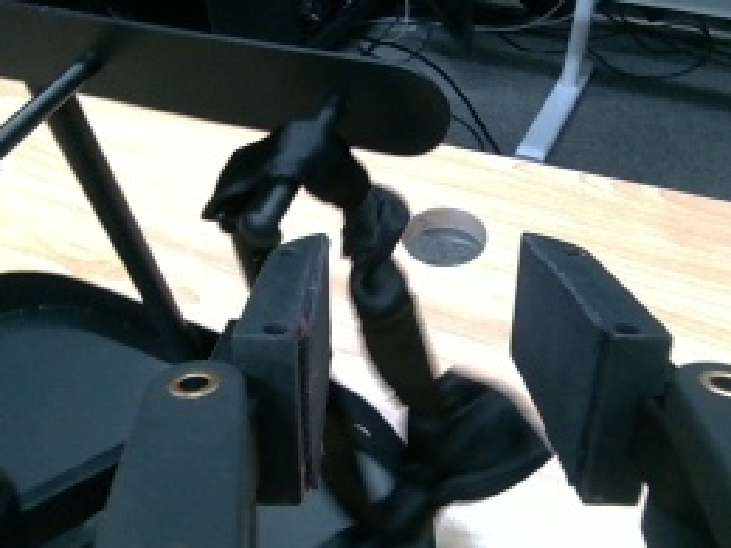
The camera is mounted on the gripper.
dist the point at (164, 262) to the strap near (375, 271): 10 in
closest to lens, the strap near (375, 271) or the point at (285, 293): The point at (285, 293)
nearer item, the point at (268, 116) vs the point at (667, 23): The point at (268, 116)
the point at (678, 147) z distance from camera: 55 in
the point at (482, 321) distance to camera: 12 in
